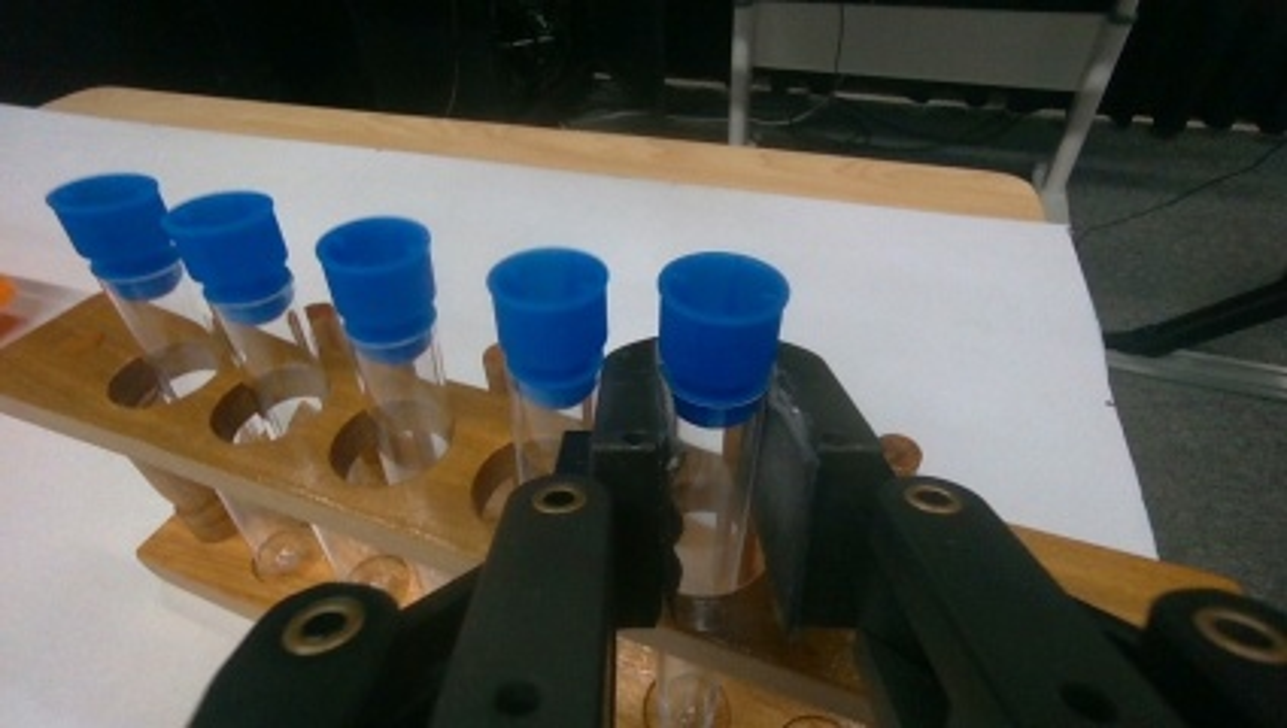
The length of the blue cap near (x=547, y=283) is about 18 mm.
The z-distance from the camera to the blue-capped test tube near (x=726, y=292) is 72 mm.
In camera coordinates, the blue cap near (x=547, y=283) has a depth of 76 mm.
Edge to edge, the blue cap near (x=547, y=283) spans 13 mm.
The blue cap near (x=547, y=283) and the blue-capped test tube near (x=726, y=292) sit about 21 mm from each other.
